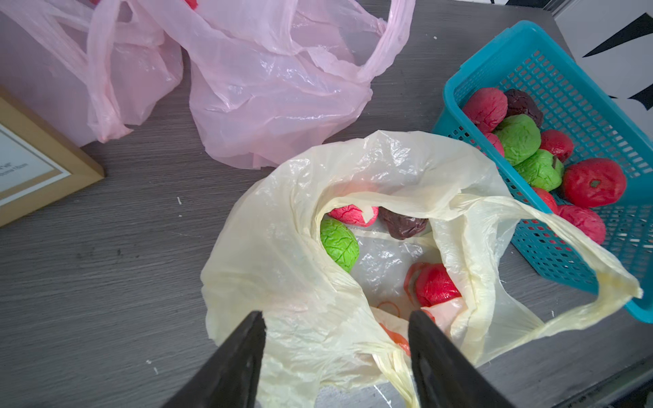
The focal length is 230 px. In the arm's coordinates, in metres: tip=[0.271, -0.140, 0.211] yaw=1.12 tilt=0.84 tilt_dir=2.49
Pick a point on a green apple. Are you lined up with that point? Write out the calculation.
Green apple: pixel (338, 243)
Going straight down, the gripper lands at: (309, 310)
Error right in the picture ≈ 0.036 m
Error up in the picture ≈ 0.053 m
Picture right, in the arm's axes = (cos(yaw), sin(yaw)) = (cos(1.12), sin(1.12)) = (0.436, 0.900)
Picture up, in the arm's axes = (-sin(yaw), cos(yaw)) = (-0.900, 0.436)
Move = error right × picture right + error up × picture up = 0.036 × (0.436, 0.900) + 0.053 × (-0.900, 0.436) = (-0.032, 0.056) m
Target = tip + move = (0.271, -0.140) + (-0.032, 0.056) = (0.239, -0.084) m
Length of the move = √((-0.032)² + 0.056²) = 0.064 m
Lined up (within 0.02 m)? 0.064 ≥ 0.02, so no
